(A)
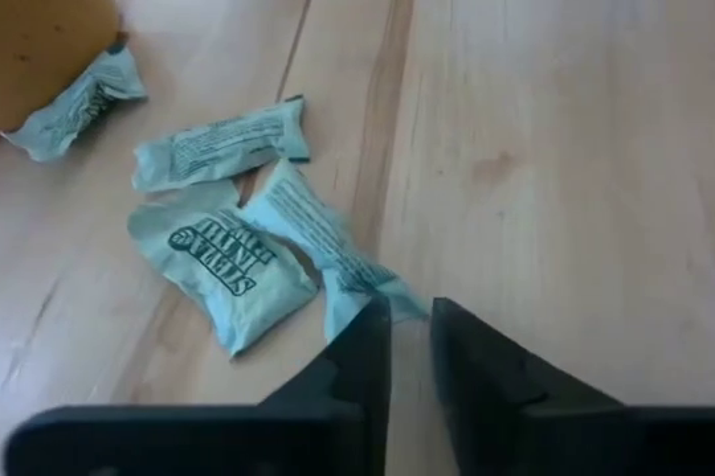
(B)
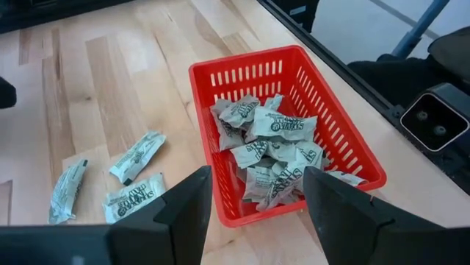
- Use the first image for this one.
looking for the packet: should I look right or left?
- Left
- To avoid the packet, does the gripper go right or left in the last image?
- Right
